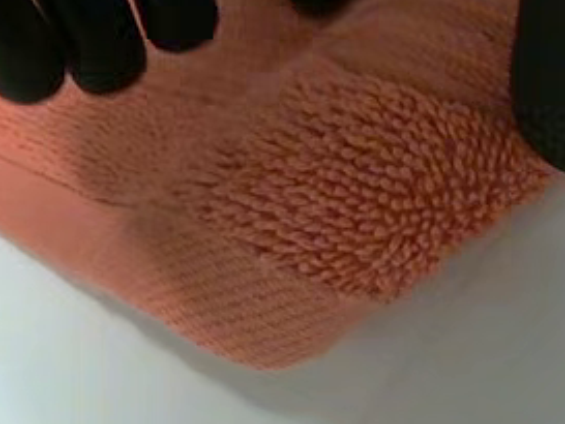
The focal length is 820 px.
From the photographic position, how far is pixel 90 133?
0.184 meters

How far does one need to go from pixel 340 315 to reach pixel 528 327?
0.091ft

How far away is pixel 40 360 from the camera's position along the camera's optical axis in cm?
17.0

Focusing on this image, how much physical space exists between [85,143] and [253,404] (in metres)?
0.075

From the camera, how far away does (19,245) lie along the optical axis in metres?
0.181

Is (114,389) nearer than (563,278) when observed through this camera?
No

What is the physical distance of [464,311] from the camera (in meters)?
0.128

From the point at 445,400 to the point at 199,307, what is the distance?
0.042 m

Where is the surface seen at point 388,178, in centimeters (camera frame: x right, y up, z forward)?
(1.6, 0.5, 12.3)

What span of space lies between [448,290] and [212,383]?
46 millimetres

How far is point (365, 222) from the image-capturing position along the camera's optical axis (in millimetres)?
124

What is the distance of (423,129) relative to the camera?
0.122 metres

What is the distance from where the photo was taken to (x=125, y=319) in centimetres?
16.4

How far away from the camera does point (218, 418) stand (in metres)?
0.144

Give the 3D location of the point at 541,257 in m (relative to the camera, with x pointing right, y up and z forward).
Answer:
(0.039, -0.007, 0.126)

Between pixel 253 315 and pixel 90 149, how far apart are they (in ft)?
0.232

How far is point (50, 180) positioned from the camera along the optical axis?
0.183 meters

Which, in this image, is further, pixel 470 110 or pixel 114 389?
pixel 114 389

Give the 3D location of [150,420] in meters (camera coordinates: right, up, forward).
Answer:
(-0.024, -0.038, 0.151)
